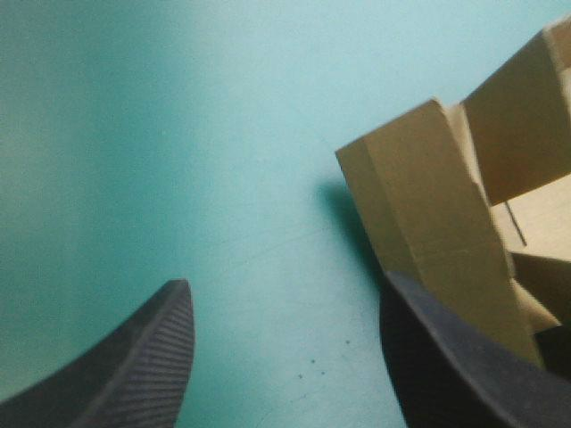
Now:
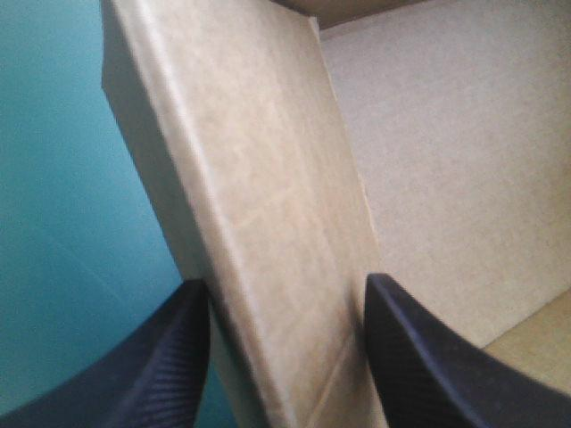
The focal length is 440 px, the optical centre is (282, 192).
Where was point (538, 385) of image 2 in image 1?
on the gripper
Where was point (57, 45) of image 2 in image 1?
out of view
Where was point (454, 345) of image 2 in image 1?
on the gripper
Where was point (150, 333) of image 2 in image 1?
on the gripper
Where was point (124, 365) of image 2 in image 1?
on the gripper
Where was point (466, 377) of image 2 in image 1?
on the gripper
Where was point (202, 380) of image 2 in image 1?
on the gripper
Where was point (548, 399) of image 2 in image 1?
on the gripper
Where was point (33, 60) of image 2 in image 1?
out of view
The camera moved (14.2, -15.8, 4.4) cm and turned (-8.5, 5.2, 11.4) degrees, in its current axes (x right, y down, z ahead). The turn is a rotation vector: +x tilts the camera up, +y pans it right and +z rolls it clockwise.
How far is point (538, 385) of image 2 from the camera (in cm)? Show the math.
In image 1: it moves with the camera, so can't triangulate
Estimated depth: about 6.7 cm
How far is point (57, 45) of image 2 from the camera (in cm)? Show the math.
In image 1: out of view, so can't triangulate
Estimated depth: about 38.3 cm
